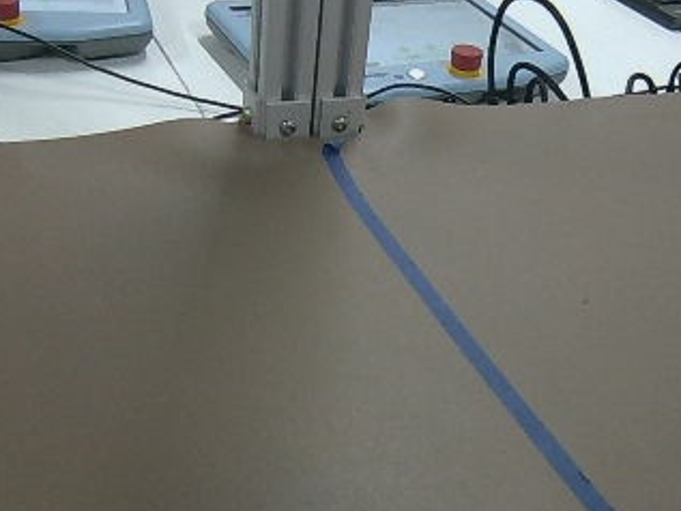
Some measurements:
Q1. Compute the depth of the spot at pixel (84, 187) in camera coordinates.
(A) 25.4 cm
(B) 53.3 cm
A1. (B) 53.3 cm

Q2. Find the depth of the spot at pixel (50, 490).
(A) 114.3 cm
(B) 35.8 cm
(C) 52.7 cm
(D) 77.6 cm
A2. (B) 35.8 cm

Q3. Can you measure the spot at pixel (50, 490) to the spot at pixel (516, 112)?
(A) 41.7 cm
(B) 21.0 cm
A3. (A) 41.7 cm

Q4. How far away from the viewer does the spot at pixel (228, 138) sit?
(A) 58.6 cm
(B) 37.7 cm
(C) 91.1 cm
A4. (A) 58.6 cm

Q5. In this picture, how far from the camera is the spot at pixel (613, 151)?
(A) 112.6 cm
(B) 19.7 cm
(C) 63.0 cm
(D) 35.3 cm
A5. (C) 63.0 cm

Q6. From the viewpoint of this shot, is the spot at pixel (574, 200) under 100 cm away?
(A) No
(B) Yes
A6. (B) Yes

